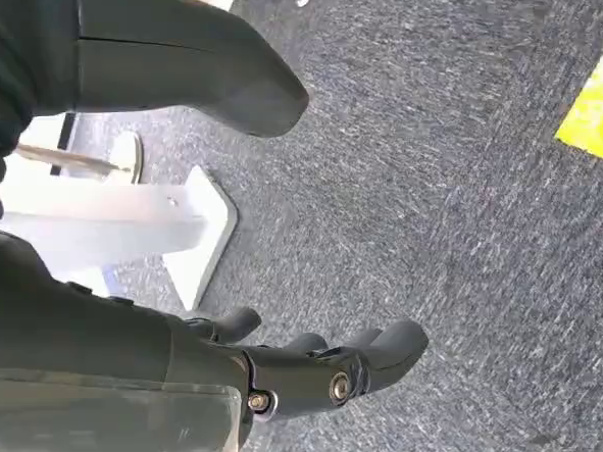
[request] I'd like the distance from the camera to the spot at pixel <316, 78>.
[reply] The spot at pixel <316, 78> appears at a camera distance of 36.1 inches.
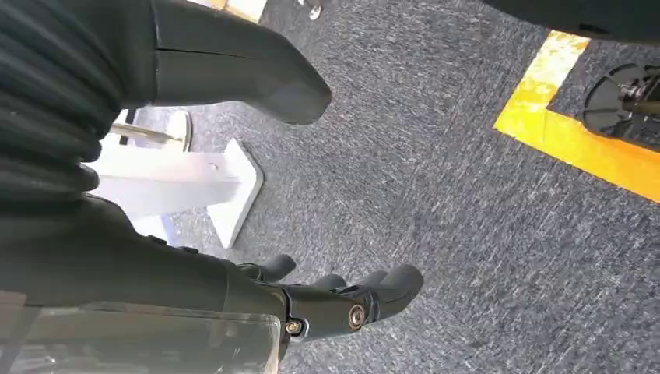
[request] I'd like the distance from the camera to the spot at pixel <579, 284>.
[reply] The spot at pixel <579, 284> appears at a camera distance of 19.2 inches.
